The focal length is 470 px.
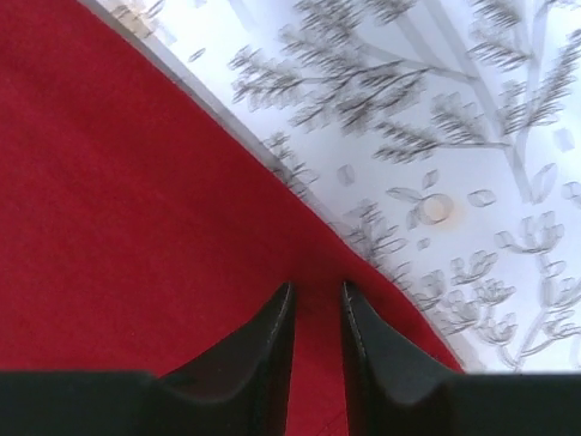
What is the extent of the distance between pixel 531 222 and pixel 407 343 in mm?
67

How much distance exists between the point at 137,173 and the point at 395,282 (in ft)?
0.285

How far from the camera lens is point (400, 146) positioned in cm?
12.9

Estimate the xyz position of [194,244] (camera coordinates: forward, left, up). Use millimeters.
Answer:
(154, 31, -9)

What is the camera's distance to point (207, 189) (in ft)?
0.478

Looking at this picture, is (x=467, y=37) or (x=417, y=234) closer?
(x=467, y=37)

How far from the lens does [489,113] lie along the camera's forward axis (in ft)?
0.400

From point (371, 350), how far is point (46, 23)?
0.118m

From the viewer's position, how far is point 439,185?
0.132 meters

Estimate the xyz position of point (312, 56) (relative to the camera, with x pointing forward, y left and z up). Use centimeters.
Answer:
(12.2, -0.6, 4.1)

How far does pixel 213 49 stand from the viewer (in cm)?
12.4

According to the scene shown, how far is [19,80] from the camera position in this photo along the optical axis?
0.455 ft

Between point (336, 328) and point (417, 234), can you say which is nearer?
point (417, 234)

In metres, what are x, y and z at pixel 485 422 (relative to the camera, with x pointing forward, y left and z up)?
(0.032, -0.014, -0.014)

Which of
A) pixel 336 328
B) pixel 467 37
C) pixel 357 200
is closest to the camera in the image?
pixel 467 37

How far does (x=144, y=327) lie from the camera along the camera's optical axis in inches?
6.64

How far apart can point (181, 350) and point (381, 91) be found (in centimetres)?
11.4

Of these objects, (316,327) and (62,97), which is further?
(316,327)

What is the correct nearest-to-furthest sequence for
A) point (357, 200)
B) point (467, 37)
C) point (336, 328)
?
point (467, 37) < point (357, 200) < point (336, 328)

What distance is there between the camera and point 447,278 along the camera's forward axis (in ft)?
0.475

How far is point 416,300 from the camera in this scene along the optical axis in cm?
15.0

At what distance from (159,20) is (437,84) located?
0.073 m

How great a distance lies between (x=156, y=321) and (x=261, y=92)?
0.089m
